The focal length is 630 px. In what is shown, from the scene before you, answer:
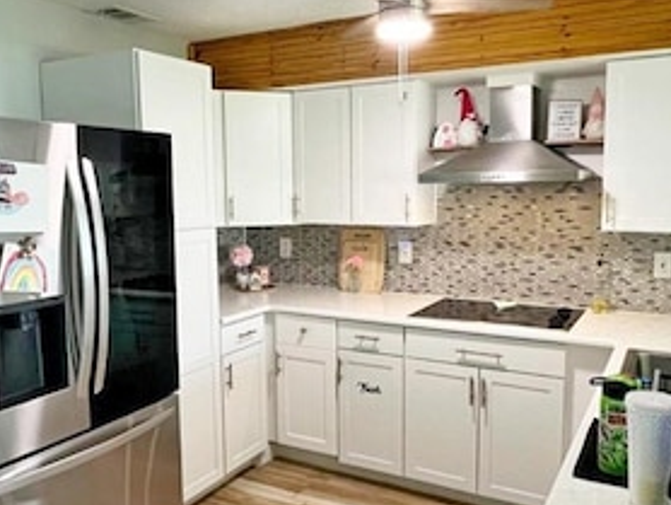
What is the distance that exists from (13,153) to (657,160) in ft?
8.02

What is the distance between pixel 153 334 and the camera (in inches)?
96.1

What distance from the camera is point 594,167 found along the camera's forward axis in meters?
2.95

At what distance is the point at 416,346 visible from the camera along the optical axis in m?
2.92

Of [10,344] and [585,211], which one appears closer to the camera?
[10,344]

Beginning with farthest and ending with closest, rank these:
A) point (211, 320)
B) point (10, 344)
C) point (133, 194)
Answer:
1. point (211, 320)
2. point (133, 194)
3. point (10, 344)

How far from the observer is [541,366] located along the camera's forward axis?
2.64 m

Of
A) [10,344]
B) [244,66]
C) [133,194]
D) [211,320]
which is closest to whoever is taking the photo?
[10,344]

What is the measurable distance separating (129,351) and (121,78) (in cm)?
112

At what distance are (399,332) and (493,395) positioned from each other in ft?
1.67

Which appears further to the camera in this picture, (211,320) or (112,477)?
(211,320)

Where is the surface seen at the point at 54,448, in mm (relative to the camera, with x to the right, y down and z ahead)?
(-917, 641, 2068)

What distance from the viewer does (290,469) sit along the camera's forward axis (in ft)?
10.9

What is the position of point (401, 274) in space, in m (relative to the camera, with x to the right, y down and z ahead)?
(0.38, 0.13, 3.58)

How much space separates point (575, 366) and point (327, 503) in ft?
4.32

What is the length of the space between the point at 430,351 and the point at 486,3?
59.2 inches

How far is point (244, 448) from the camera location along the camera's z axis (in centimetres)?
320

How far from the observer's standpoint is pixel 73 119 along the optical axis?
281cm

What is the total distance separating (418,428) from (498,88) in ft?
5.52

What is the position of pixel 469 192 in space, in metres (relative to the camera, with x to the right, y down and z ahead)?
(0.72, -0.32, 3.35)

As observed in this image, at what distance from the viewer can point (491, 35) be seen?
9.68 feet

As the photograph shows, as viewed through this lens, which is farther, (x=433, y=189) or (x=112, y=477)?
(x=433, y=189)

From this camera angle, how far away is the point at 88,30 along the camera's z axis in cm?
317
